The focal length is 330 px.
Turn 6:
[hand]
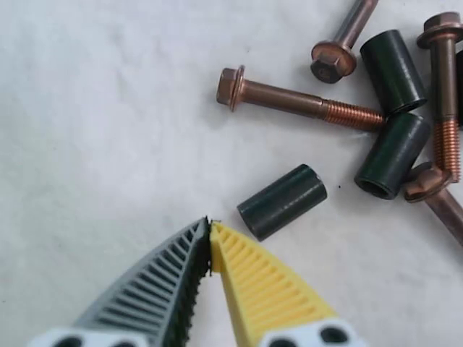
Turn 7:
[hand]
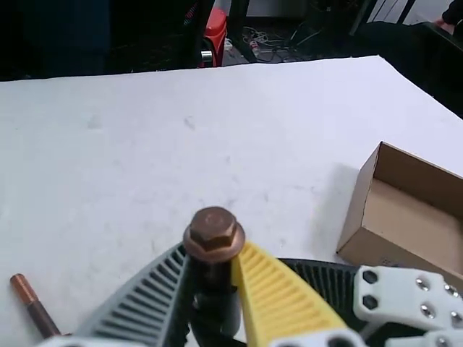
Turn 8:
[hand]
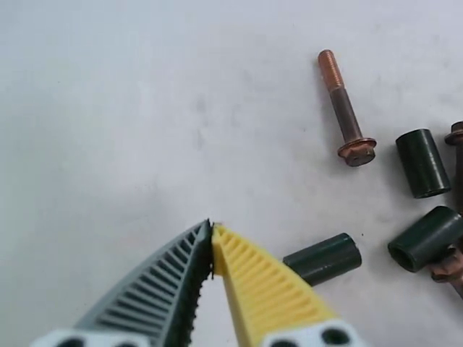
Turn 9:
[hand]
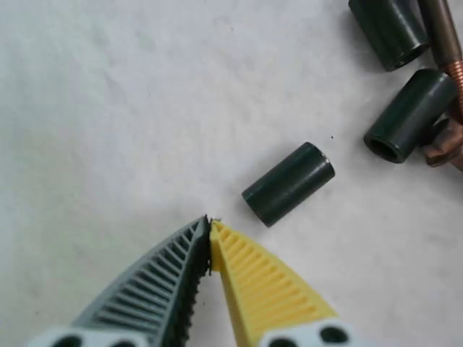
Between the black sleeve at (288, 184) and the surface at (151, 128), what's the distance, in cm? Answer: Around 7.3 cm, point to point.
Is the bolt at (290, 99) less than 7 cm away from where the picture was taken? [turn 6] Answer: No
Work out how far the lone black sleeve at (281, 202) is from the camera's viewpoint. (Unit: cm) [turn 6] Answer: Its depth is about 14.1 cm.
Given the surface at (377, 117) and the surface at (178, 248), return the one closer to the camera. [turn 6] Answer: Going with the surface at (178, 248).
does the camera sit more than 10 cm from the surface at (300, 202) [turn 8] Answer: Yes
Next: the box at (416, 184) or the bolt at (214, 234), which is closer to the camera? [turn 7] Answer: The bolt, by the look of it.
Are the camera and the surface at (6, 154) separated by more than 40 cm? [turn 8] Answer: No
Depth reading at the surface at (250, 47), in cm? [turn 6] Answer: The camera is 16.4 cm from the surface at (250, 47).
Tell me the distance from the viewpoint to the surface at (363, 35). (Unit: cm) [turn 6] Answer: I'd say 16.3 cm.
